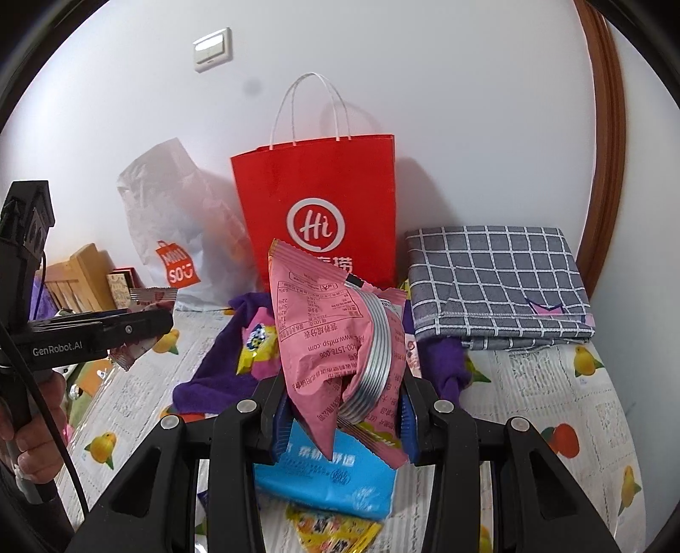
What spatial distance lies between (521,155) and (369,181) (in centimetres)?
32.0

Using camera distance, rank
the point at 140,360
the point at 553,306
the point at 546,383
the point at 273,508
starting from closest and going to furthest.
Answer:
1. the point at 273,508
2. the point at 546,383
3. the point at 553,306
4. the point at 140,360

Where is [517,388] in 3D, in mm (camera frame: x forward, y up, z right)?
(281, -134, 233)

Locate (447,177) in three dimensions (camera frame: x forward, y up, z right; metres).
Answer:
(0.415, 0.201, 0.184)

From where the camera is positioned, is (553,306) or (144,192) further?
(553,306)

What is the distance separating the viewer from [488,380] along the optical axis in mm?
301

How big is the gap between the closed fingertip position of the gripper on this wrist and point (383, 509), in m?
0.146

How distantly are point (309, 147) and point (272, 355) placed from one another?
10.45 inches

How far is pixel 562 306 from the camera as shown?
32.9 cm

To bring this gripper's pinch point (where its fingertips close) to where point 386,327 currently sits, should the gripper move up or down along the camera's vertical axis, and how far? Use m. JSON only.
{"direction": "up", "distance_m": 0.023}

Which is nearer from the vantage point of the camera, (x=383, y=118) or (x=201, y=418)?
(x=201, y=418)

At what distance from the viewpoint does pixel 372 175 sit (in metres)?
0.311

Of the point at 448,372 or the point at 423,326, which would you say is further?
the point at 423,326

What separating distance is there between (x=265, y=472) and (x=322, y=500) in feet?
0.186

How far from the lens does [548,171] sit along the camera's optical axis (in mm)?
360

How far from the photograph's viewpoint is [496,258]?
1.347ft

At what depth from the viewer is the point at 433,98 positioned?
338 mm

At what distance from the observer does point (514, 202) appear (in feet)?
1.353

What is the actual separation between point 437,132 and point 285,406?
18.14 inches

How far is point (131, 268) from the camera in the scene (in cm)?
64.8

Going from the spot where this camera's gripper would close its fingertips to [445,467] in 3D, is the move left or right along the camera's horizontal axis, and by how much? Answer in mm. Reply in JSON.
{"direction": "right", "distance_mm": 24}

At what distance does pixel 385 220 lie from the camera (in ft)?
1.136

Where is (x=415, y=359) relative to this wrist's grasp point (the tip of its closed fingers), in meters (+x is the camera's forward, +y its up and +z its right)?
(0.182, -0.050, 0.086)

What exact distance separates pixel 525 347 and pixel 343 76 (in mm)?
529

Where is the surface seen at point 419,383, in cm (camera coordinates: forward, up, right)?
(9.0, -3.4, 2.7)

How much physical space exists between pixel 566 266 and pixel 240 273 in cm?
61.6

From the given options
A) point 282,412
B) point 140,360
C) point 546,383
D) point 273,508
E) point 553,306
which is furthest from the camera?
point 140,360
